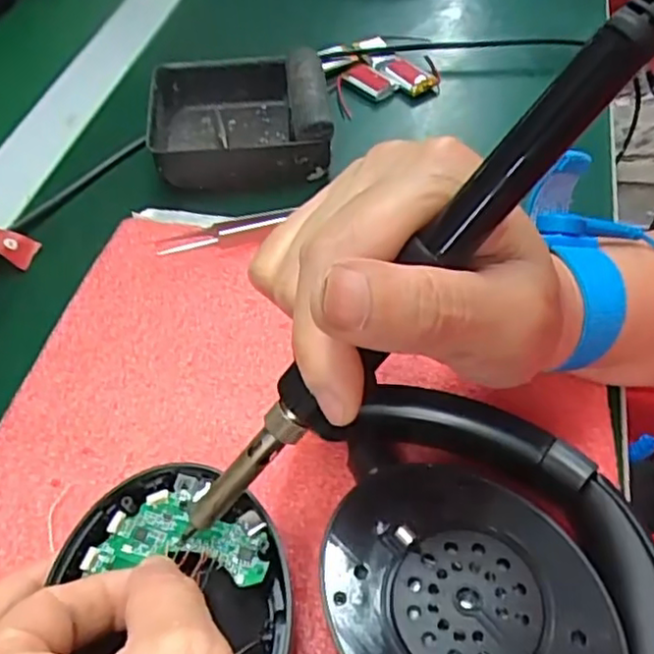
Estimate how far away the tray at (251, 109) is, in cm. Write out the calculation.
Endpoints: (147, 124), (333, 124)
Real span ~ 10.1 cm
Span in the image = 333 - 147 = 186 px
Focal length ~ 680 px
Depth = focal length * real span / span in the image = 680 * 10.1 / 186 = 36.9 cm
